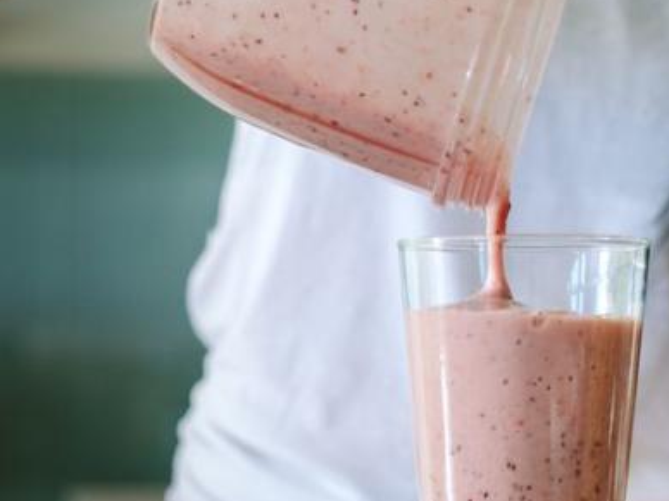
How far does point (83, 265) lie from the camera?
127 inches

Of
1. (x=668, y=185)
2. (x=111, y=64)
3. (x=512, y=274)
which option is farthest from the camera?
(x=111, y=64)

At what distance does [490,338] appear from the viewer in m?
0.78

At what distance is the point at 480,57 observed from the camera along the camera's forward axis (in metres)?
0.80

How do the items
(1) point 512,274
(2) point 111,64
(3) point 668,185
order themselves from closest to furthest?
(1) point 512,274 → (3) point 668,185 → (2) point 111,64

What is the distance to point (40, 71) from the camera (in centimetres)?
323

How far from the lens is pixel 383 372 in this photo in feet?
4.15

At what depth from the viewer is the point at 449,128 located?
0.81 m

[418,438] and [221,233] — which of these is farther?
[221,233]

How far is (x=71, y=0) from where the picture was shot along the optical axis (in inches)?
125

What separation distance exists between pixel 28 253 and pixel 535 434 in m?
2.53

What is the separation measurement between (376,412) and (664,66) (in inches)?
11.7

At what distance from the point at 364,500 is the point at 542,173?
24cm

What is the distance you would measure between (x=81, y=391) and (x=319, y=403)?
2.00m

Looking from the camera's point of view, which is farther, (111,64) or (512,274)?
(111,64)

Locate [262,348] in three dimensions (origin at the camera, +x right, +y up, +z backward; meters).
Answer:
(-0.05, -0.07, -1.29)

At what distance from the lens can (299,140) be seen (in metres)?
0.85

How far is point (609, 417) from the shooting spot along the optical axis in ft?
2.62

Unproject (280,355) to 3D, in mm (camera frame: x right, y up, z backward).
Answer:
(-35, -69, -1284)

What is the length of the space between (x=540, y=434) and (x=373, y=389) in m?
0.48

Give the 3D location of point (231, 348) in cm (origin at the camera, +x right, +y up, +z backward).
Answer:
(-7, -7, -132)

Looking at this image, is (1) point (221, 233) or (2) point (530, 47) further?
(1) point (221, 233)

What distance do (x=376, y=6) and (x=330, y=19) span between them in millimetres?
21
